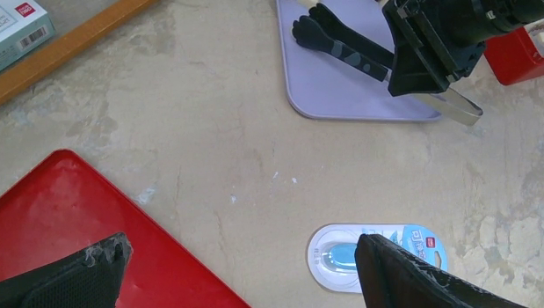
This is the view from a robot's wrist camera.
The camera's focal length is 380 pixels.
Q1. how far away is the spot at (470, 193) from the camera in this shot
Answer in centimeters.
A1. It's about 46.9 cm away.

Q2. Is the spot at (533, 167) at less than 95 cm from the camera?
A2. Yes

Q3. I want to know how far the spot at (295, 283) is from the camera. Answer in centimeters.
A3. I'd estimate 37.5 cm.

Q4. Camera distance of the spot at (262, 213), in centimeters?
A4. Roughly 39.2 cm.

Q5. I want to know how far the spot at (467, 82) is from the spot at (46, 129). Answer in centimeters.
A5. approx 52.6 cm

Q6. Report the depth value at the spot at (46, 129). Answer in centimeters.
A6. Estimated at 36.6 cm.

